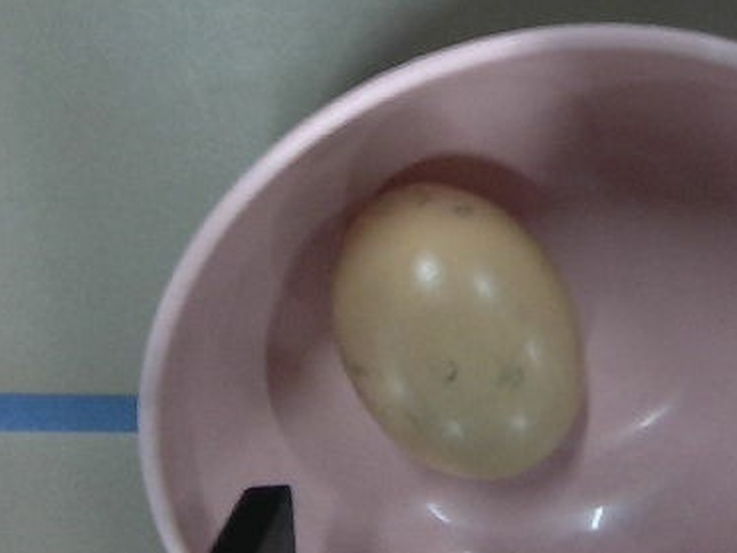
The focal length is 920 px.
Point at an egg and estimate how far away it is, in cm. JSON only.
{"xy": [456, 324], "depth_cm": 15.5}
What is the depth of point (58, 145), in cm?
17.9
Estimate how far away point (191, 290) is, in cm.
13.0
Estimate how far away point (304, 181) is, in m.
0.145
